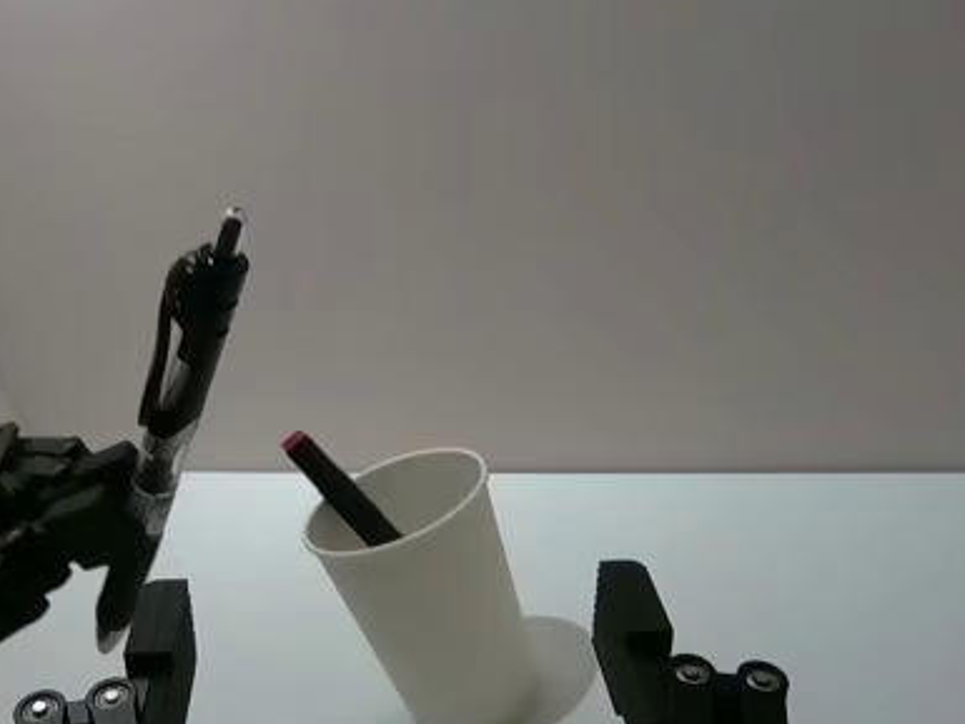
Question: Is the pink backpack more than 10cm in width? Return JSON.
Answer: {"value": null}

